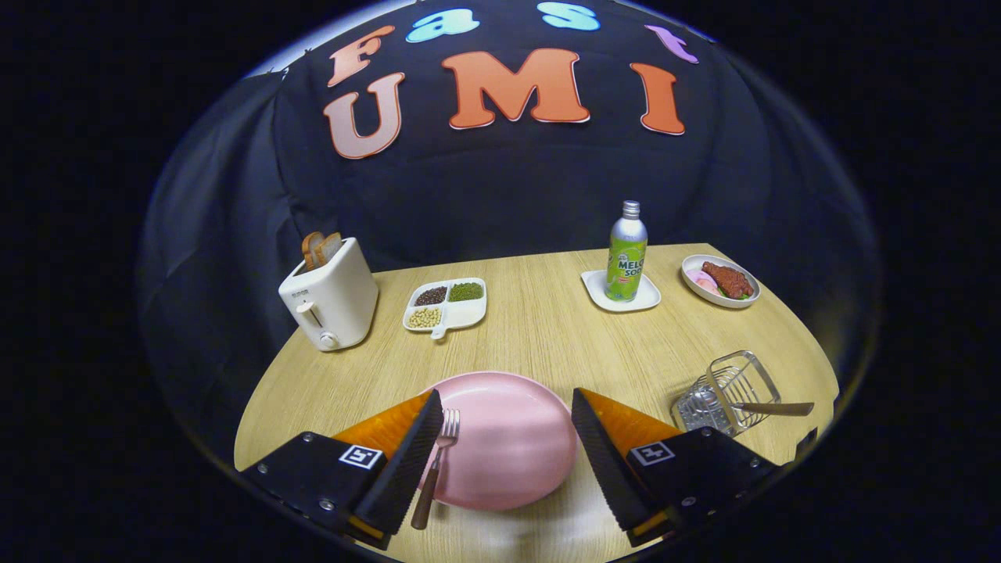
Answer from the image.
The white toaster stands 16.8 centimeters high.
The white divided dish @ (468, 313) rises 2.0 centimeters from the table.
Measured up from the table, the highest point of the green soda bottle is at 19.3 centimeters.
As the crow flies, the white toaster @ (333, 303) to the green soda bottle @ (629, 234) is 47.4 centimeters.
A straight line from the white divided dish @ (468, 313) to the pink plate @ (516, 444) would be 26.6 centimeters long.
